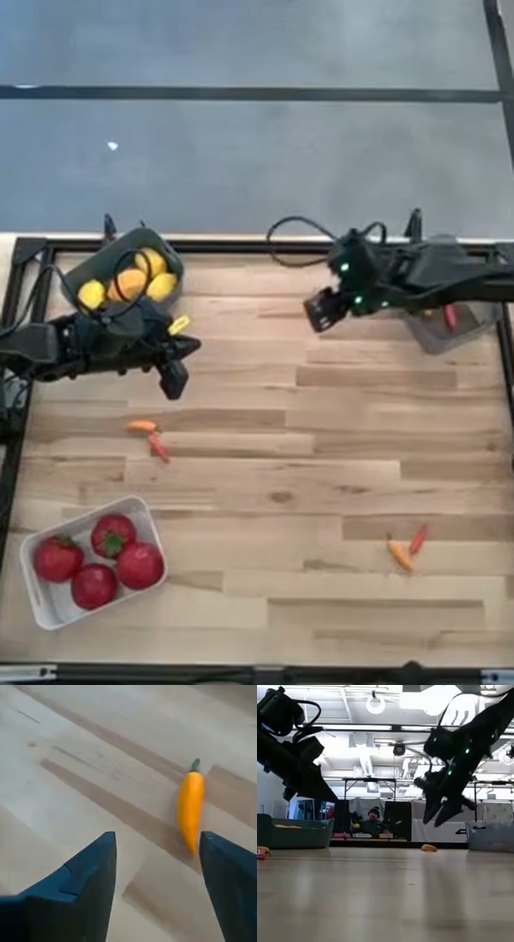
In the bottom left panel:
Question: What distance lies between the orange pepper located at x=190, y=805 and the tips of the gripper, in inches?
Answer: 2.6 inches

